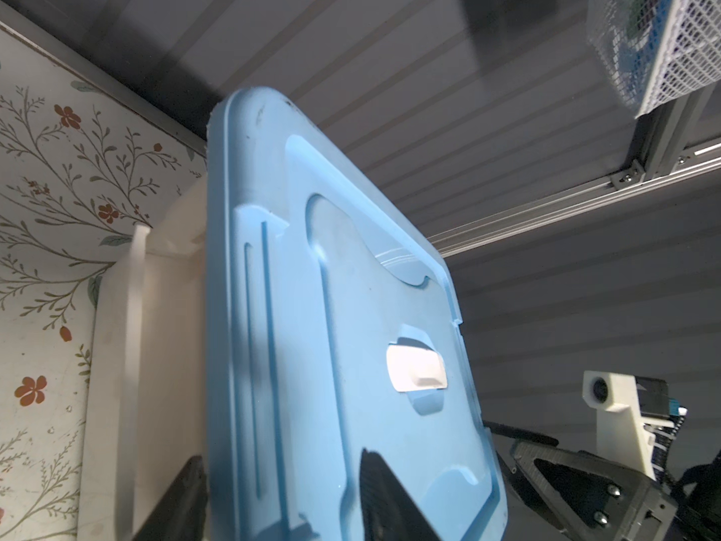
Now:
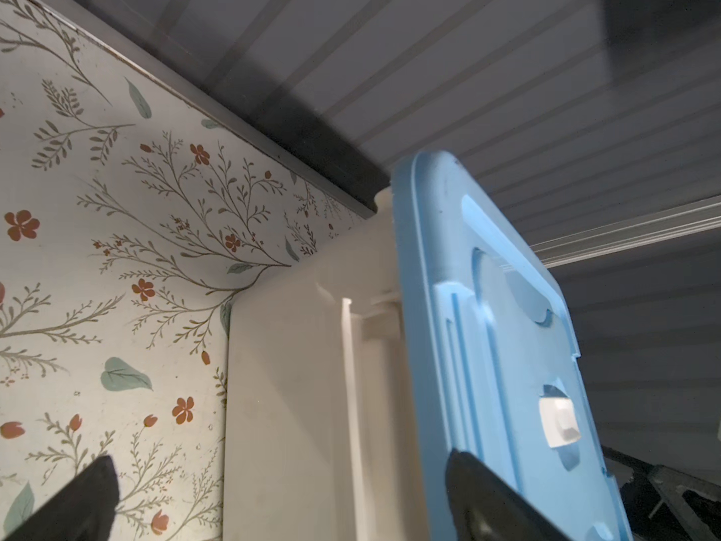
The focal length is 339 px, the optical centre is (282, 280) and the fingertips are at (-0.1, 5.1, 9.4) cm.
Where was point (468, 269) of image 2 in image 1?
[301, 210]
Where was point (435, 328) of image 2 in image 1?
[231, 251]
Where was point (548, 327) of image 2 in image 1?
[422, 289]
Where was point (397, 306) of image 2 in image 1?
[205, 236]
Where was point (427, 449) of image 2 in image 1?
[211, 374]
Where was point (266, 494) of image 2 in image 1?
[121, 475]
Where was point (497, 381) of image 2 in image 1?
[328, 319]
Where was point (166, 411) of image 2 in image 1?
[6, 392]
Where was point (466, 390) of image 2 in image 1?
[268, 317]
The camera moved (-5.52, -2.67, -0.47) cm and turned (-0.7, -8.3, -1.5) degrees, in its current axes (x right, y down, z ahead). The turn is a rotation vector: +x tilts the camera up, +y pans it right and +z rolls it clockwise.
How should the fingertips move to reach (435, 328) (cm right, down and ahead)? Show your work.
In image 1: (231, 251)
Lens distortion: small
Corrected for the turn = (231, 251) rotated by (0.7, 8.3, 1.5) degrees = (281, 246)
Shift in x = 281 - 435 = -154 px
Pixels from centre = 281 - 282 = -1 px
Depth = (focal length * move right - pixels from centre * move ahead) / shift = (339 * (-5.52) - (-1) * (-0.47)) / (-154) = (-1871.28 - 0.47) / (-154) = -1871.75 / (-154) = 12.2 cm
Right of the camera = (x - centre x) * depth / focal length = (435 - 282) * 12.2 / 339 = 5.5 cm
Down from the camera = (y - centre y) * depth / focal length = (328 - 280) * 12.2 / 339 = 1.7 cm
Offset = (right, down, depth) - fingertips = (5.5, 1.7, 12.2) - (-0.1, 5.1, 9.4) = (5.6, -3.4, 2.8) cm
Would closing now pinch that exact spot? no
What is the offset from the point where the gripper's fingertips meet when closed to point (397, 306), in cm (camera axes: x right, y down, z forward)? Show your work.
In image 1: (205, 236)
Lens distortion: small
Corrected for the turn = (205, 236) rotated by (0.7, 8.3, 1.5) degrees = (256, 231)
Shift in x = 256 - 397 = -141 px
Pixels from centre = 256 - 282 = -26 px
Depth = (focal length * move right - pixels from centre * move ahead) / shift = (339 * (-5.52) - (-26) * (-0.47)) / (-141) = (-1871.28 - 12.22) / (-141) = -1883.5 / (-141) = 13.4 cm
Right of the camera = (x - centre x) * depth / focal length = (397 - 282) * 13.4 / 339 = 4.5 cm
Down from the camera = (y - centre y) * depth / focal length = (306 - 280) * 13.4 / 339 = 1.0 cm
Offset = (right, down, depth) - fingertips = (4.5, 1.0, 13.4) - (-0.1, 5.1, 9.4) = (4.6, -4.1, 4.0) cm
Would closing now pinch that exact spot? no
